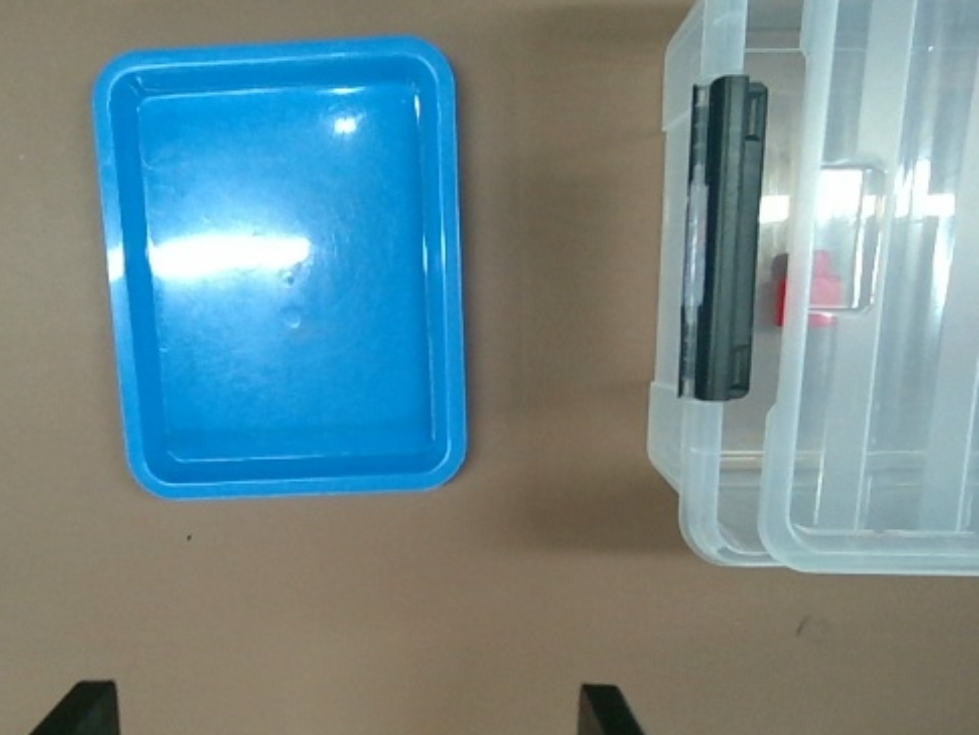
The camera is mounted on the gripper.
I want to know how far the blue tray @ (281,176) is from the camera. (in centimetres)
The depth is 59.8 cm.

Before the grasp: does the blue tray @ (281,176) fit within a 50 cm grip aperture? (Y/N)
Y

